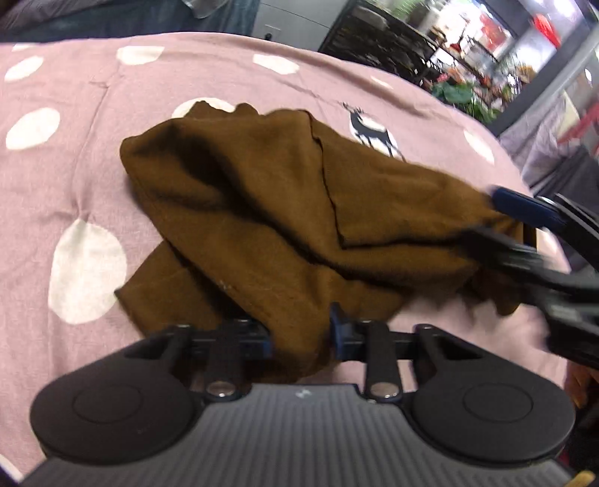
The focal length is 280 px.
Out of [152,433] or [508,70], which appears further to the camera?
[508,70]

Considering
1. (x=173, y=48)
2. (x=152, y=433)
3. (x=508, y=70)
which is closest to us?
(x=152, y=433)

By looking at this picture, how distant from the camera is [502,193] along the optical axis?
0.16 m

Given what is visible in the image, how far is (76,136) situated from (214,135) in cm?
15.7

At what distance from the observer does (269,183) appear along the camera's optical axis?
0.15 m

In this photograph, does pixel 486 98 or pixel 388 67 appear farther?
pixel 486 98

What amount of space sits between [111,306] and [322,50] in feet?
3.40

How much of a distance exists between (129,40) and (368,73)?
402 millimetres

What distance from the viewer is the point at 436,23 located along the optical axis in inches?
28.50

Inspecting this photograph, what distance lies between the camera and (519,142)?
1.25 m

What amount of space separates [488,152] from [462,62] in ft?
13.36

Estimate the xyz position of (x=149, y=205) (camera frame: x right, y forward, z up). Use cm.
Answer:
(-9.7, 15.7, 2.3)

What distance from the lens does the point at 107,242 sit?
0.15 m

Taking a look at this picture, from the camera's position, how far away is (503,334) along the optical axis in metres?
0.21

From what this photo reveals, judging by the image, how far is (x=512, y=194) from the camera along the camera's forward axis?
0.503ft

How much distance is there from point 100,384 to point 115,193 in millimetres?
161

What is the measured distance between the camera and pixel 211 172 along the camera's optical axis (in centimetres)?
15.5

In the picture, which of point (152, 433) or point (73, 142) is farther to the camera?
point (73, 142)

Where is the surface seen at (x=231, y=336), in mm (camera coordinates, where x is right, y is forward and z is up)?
(-24, 87, -32)

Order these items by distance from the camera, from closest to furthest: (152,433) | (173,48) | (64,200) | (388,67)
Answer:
(152,433) → (64,200) → (173,48) → (388,67)

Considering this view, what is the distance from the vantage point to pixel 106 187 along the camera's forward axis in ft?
0.54

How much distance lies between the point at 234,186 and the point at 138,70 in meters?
0.25

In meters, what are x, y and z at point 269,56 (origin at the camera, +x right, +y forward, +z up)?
(-0.048, 0.349, 0.275)
